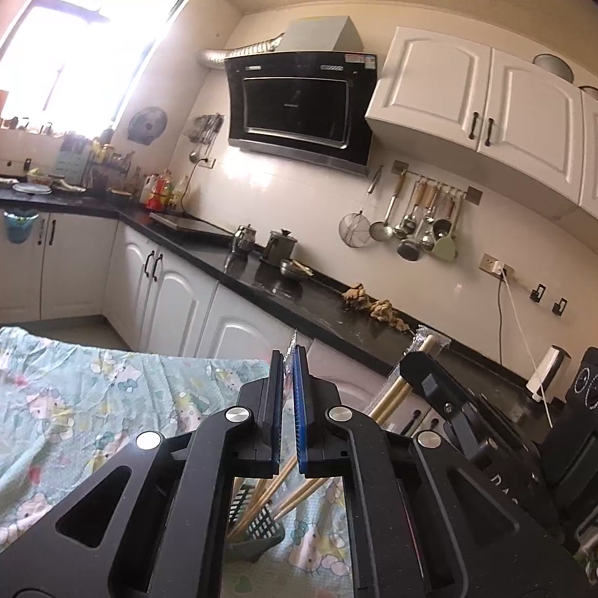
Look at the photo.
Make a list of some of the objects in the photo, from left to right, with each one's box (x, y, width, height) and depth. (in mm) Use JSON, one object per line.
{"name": "silver metal kettle", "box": [232, 224, 25, 30], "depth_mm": 1300}
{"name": "metal strainer", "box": [339, 210, 31, 38], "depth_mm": 1244}
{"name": "metal ladle", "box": [369, 169, 38, 73], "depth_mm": 1205}
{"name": "metal ladle", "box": [394, 177, 33, 62], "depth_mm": 1155}
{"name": "metal ladle", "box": [432, 188, 24, 51], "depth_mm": 1038}

